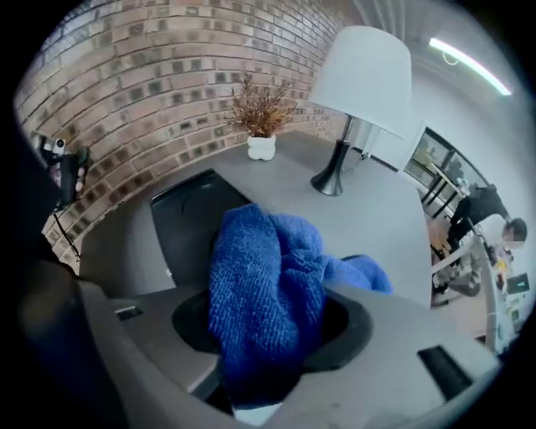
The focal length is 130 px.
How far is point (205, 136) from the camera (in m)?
0.489
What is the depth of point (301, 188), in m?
0.334
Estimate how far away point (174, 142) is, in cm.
40.8
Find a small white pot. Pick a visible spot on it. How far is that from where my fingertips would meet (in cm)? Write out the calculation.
Where the fingertips would meet: pixel (260, 271), depth ≈ 10.7 cm
Small white pot: pixel (261, 147), depth ≈ 39.0 cm
Ahead = object depth - fingertip depth = 39.0 - 10.7 = 28.3 cm
Right of the fingertips ≈ -1.5 cm
Down from the fingertips ≈ -26.6 cm
Total distance = √(ahead² + right² + down²) = √(28.3² + (-1.5)² + (-26.6)²) = 38.9 cm
